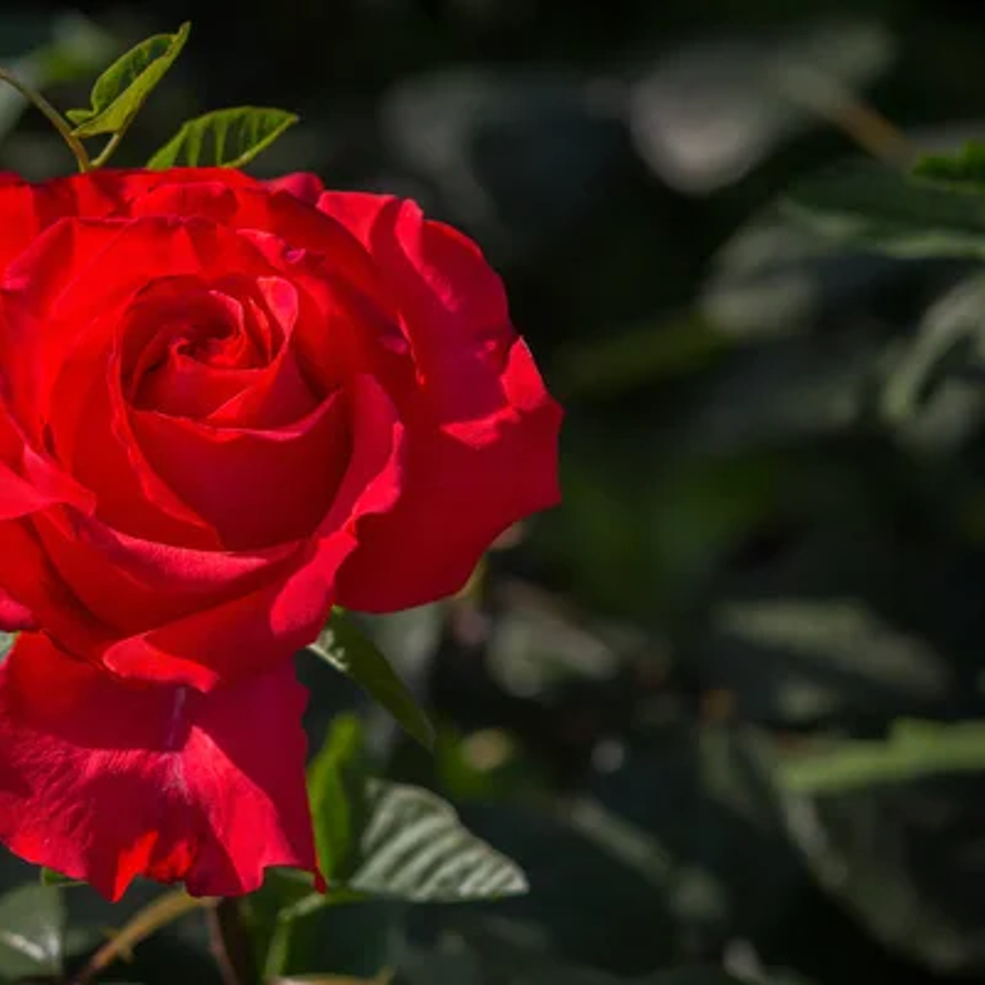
> Guess how far the shadowed petal located at <141, 774> is from the lens. Roughly is fine. Tell me briefly.
It's roughly 347 mm from the lens.
> If you measured from the camera, would the outer rose petal located at <446, 410> or the green leaf located at <395, 833> be closer? Tell me briefly.
Going with the outer rose petal.
> How far does the camera sit from the green stem located at <35, 102>? Roughly is fine. Tell me briefly.
The green stem located at <35, 102> sits about 368 mm away.
> What's the camera's distance to the rose bloom located at <183, 486>? Roughly is fine. Tell me briefly.
350 mm, roughly.
> Tell me the depth offset from the surface at <82, 439> to the surface at <732, 779>. Roughly is fine. Tell me briefly.
About 186 mm.
